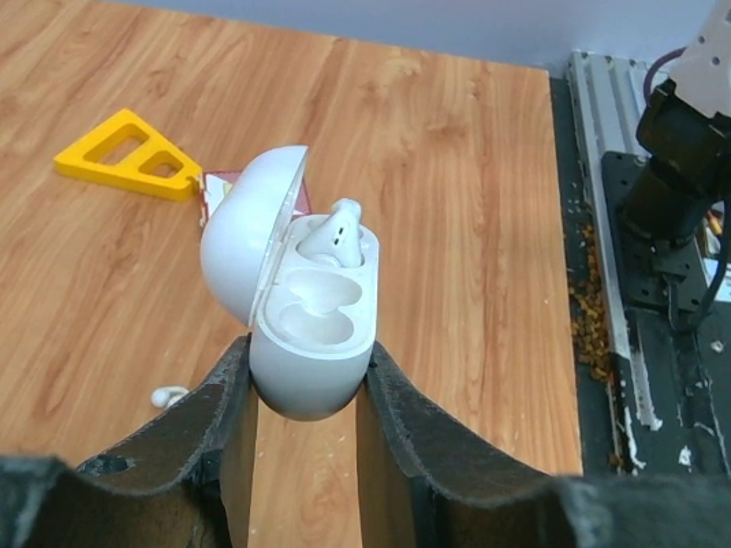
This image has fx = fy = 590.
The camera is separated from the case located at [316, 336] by 0.110 meters.
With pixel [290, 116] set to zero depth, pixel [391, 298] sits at -0.140 meters.
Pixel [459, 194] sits 0.569 meters from the camera.
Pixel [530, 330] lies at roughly 0.475 meters from the camera.
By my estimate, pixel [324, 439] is 0.394 meters from the camera.
